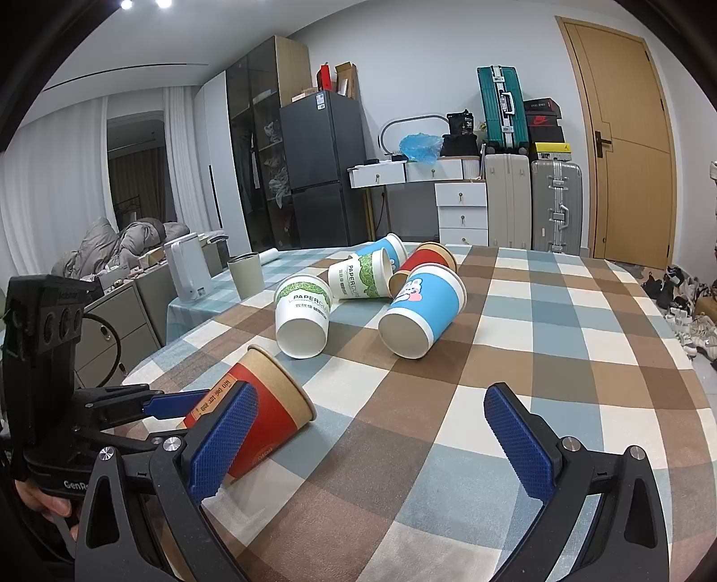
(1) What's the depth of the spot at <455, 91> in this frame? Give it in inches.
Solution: 68.4 in
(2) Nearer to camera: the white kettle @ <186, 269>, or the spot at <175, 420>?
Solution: the spot at <175, 420>
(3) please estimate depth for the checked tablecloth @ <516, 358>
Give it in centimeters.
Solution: 24.4 cm
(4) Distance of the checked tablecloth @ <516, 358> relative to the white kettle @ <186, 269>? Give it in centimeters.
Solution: 101.4 cm
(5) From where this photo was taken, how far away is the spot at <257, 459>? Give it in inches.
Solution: 6.4 in
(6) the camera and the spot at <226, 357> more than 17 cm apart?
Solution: yes
